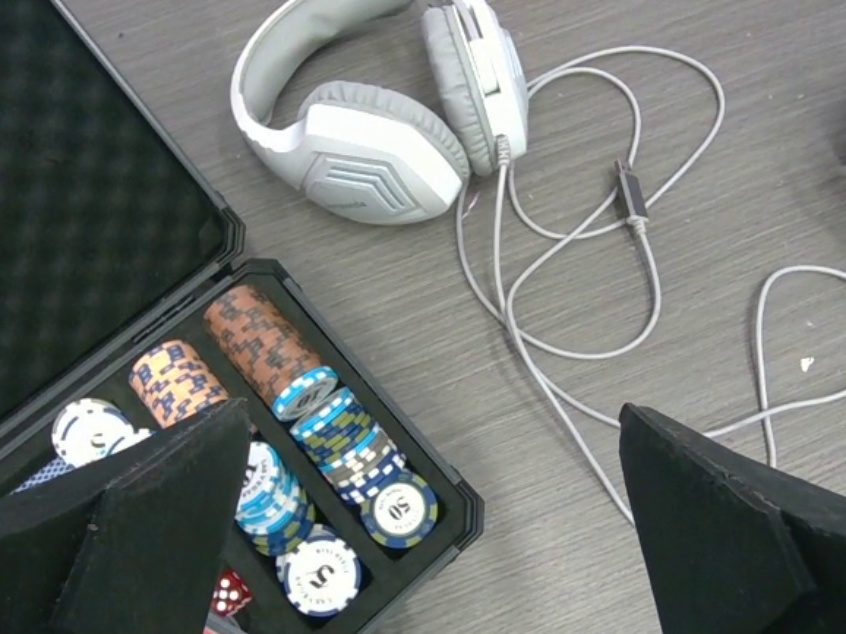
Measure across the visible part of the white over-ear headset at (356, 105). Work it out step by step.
True size ≈ 19.4 cm
Opposite edges: (231, 105), (527, 105)
Apparent size = 527 − 231 = 296 px
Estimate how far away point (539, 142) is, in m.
0.46
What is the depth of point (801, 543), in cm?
7.6
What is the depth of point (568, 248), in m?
0.43
